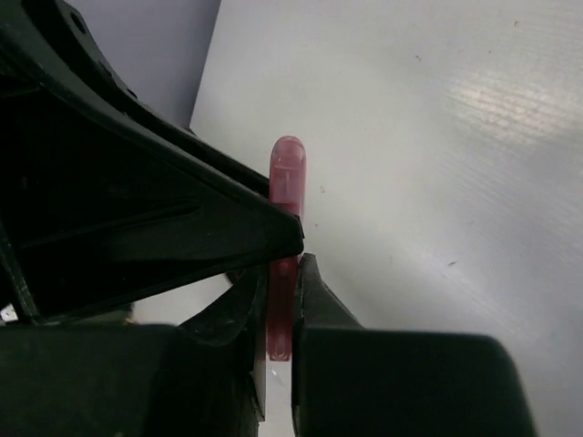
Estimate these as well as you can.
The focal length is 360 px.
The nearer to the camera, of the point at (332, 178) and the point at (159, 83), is the point at (332, 178).
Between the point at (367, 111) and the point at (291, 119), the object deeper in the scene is the point at (291, 119).
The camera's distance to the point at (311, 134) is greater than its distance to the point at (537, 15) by 17.4 cm.
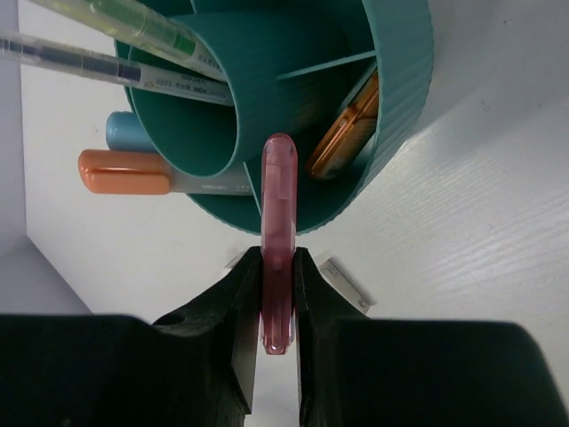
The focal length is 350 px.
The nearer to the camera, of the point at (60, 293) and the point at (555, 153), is the point at (555, 153).
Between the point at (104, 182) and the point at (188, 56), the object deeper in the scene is the point at (104, 182).
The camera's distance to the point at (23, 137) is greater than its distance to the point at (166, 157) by 39.9 cm.
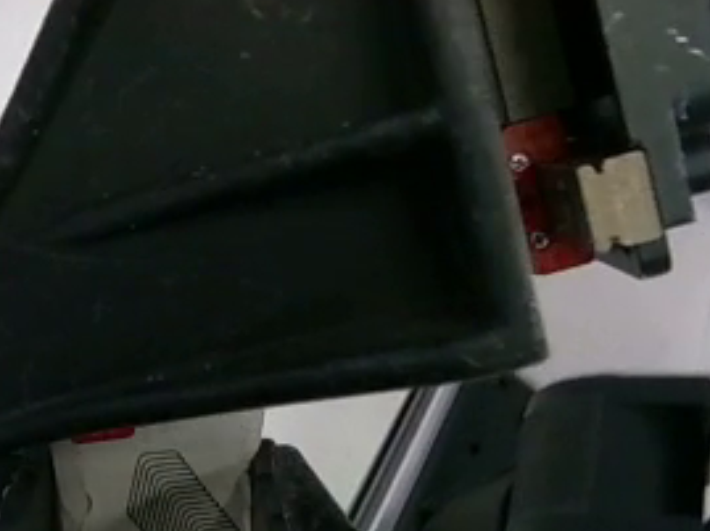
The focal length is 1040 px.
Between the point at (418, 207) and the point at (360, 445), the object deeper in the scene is the point at (360, 445).
